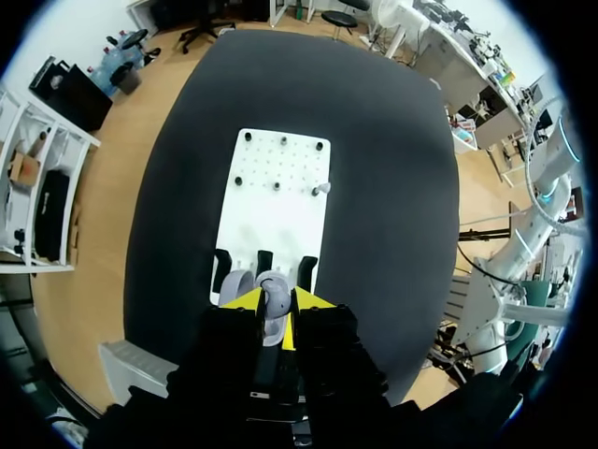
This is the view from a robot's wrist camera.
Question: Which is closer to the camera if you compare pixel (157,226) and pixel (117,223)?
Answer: Of pixel (157,226) and pixel (117,223), the lower depth value goes to pixel (157,226).

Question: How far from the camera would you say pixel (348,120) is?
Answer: Pixel (348,120) has a depth from the camera of 33.4 cm.

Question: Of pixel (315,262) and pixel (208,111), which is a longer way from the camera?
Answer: Of the two, pixel (315,262) and pixel (208,111), the farther is pixel (208,111).

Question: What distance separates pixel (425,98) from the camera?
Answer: The range from the camera to pixel (425,98) is 36.1 cm.

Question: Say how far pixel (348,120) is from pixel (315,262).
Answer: In the real scene, pixel (348,120) and pixel (315,262) are separated by 27.0 cm, point to point.

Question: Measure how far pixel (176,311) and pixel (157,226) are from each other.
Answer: Going straight from pixel (176,311) to pixel (157,226) covers 15.2 cm.

